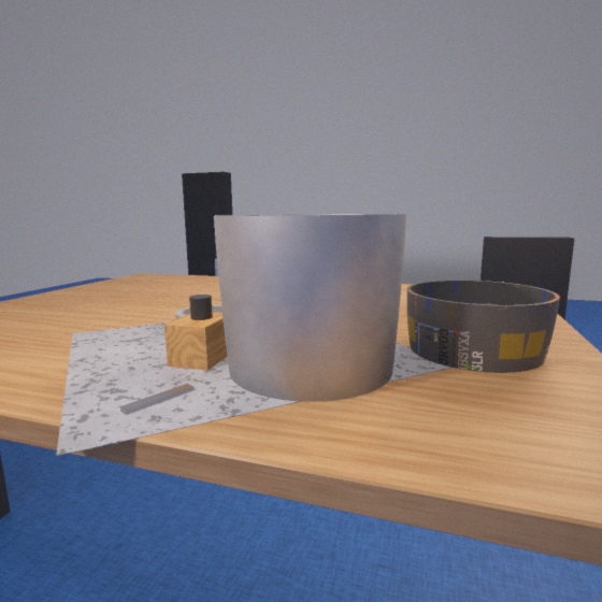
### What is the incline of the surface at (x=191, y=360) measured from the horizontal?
around 90 degrees

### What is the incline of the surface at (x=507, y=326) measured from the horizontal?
around 87 degrees

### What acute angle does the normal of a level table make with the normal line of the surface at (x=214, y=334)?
around 90 degrees

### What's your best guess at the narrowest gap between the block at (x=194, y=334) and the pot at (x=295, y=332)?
around 0.014 m

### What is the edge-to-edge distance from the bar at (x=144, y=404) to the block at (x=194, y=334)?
around 0.051 m

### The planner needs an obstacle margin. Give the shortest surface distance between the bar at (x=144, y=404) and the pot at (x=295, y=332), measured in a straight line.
around 0.045 m

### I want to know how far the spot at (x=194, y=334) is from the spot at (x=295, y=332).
around 0.158 m

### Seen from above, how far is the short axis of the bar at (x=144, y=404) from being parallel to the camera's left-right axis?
around 42 degrees

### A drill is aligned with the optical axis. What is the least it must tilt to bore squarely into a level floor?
around 78 degrees

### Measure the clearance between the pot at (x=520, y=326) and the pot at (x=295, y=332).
around 0.035 m

